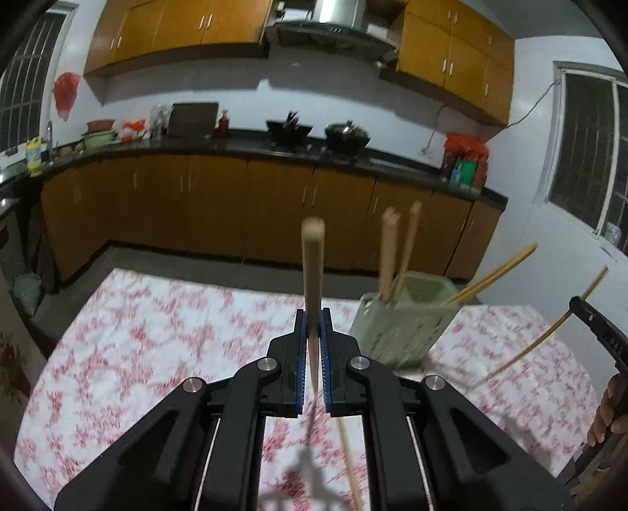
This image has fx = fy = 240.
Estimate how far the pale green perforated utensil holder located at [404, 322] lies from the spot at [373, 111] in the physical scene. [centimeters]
Around 188 cm.
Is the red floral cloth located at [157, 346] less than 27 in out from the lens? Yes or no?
Yes.
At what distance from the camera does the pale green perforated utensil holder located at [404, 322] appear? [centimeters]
Around 27 cm.
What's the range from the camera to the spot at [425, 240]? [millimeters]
Around 1599 mm.
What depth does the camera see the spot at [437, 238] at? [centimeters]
Around 159 cm.
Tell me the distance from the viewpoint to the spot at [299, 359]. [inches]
Around 3 in.
